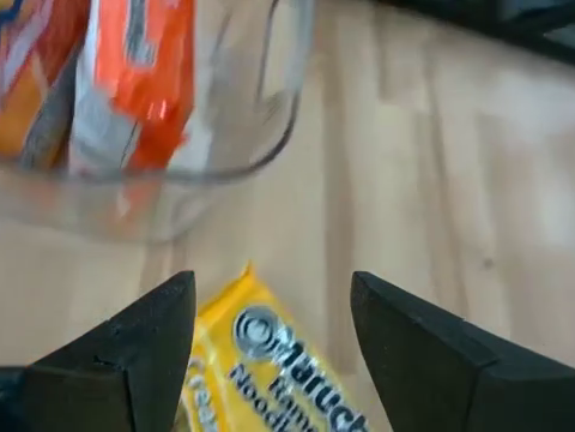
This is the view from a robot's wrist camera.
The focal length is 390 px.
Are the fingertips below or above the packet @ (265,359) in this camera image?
In the camera image, the fingertips are above the packet @ (265,359).
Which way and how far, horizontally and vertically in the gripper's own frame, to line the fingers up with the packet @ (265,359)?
It's 1 mm to the right and 60 mm down.
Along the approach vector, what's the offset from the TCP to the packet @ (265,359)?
About 42 mm, forward only.
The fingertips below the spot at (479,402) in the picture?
No.
